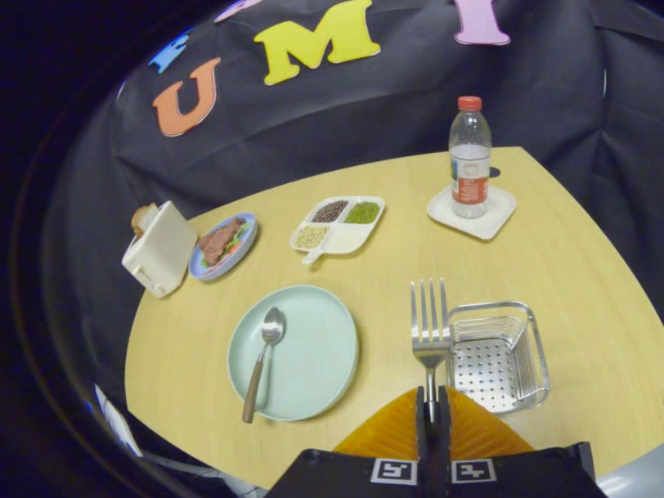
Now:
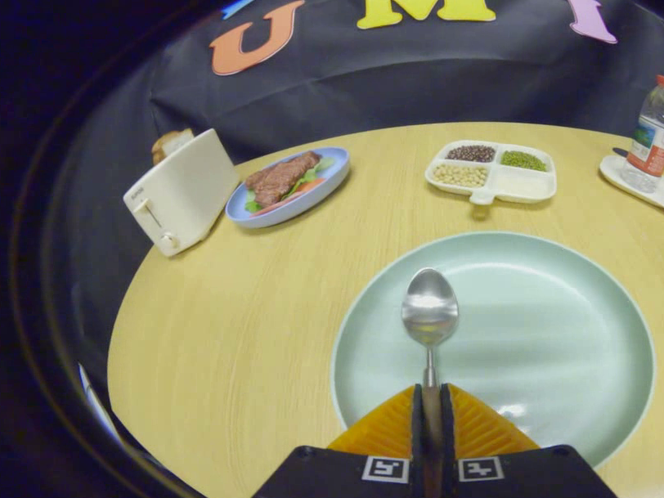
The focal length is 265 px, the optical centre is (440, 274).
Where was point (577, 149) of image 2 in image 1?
[437, 180]
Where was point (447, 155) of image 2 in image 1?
[314, 216]
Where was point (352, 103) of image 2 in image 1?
[274, 157]
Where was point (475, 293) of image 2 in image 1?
[292, 320]
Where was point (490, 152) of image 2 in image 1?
[342, 208]
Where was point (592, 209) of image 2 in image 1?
[398, 250]
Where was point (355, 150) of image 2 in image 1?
[268, 208]
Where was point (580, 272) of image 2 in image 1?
[339, 307]
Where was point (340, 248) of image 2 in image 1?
[246, 293]
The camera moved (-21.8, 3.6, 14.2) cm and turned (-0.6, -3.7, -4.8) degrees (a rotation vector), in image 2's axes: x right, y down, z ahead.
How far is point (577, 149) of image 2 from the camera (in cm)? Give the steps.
In image 1: (437, 180)
Lens distortion: too large to triangulate
Depth by eye ≈ 39.7 cm
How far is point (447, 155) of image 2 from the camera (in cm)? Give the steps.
In image 1: (314, 216)
Lens distortion: too large to triangulate
Depth by eye ≈ 34.5 cm
